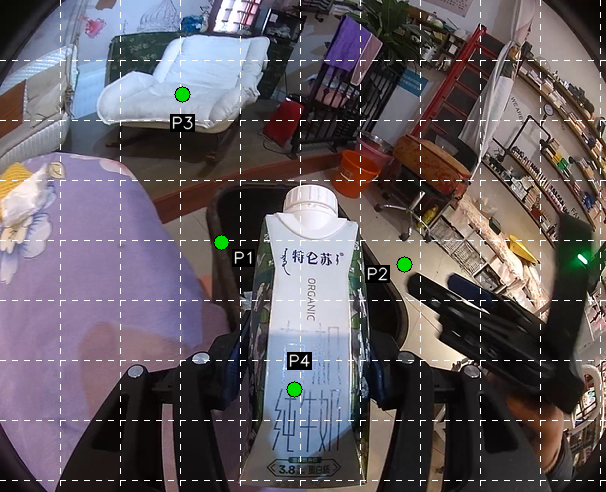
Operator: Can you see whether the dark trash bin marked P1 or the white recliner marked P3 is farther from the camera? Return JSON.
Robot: {"result": "white recliner"}
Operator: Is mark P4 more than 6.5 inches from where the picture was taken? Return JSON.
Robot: {"result": false}
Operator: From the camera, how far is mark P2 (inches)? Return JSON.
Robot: {"result_in": 52.5}
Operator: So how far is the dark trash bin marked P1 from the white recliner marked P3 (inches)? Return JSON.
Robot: {"result_in": 43.0}
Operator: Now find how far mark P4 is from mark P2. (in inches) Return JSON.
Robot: {"result_in": 55.5}
